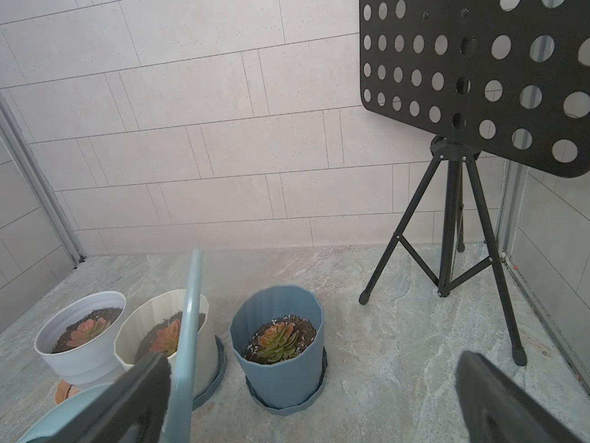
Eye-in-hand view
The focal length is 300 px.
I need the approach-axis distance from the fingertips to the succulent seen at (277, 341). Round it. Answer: About 25 centimeters
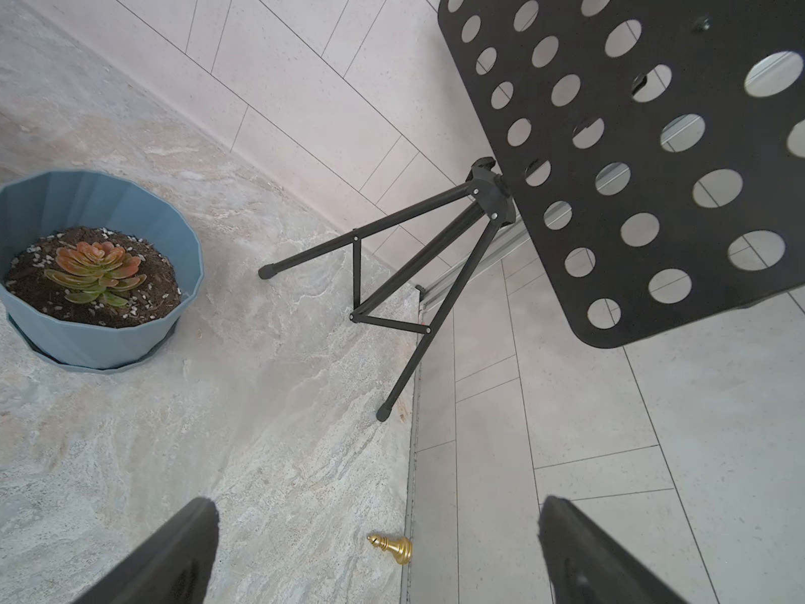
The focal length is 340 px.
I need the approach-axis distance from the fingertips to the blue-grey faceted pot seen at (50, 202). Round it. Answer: About 23 centimeters
